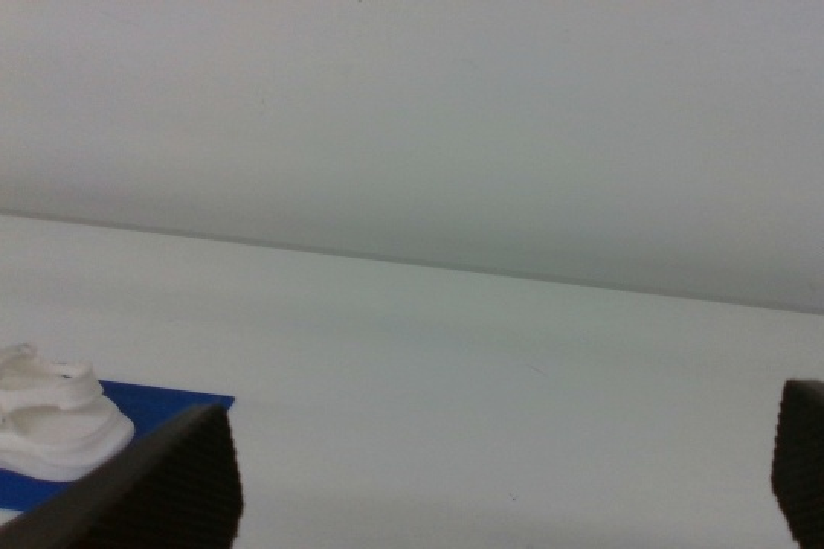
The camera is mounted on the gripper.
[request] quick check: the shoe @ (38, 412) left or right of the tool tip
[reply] left
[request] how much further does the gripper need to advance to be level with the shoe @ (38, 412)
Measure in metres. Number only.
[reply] 0.201
